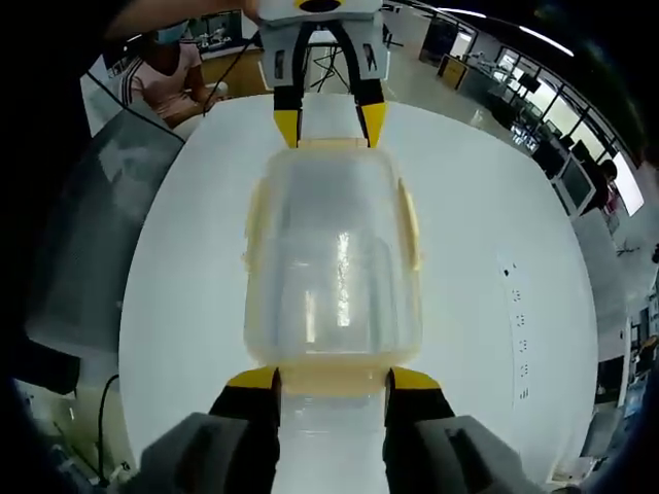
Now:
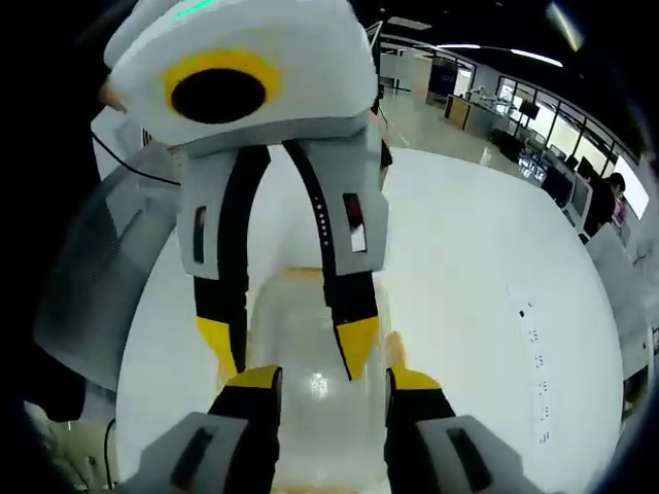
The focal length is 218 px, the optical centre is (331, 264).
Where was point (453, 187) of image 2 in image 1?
[444, 144]
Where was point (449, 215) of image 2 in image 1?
[439, 170]
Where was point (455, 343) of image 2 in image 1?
[442, 290]
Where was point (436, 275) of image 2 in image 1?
[425, 225]
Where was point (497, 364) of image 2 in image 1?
[481, 315]
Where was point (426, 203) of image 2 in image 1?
[417, 156]
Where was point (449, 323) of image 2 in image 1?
[437, 271]
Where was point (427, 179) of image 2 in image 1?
[419, 133]
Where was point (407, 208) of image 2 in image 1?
[398, 159]
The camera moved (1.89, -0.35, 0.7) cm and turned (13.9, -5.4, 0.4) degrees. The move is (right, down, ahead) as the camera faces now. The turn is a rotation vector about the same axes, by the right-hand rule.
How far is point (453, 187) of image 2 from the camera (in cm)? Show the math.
Match in image 1: (444, 144)
Lens distortion: too large to triangulate
Depth ≈ 41.9 cm
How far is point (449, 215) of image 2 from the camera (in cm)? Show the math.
Match in image 1: (439, 170)
Lens distortion: too large to triangulate
Depth ≈ 35.5 cm
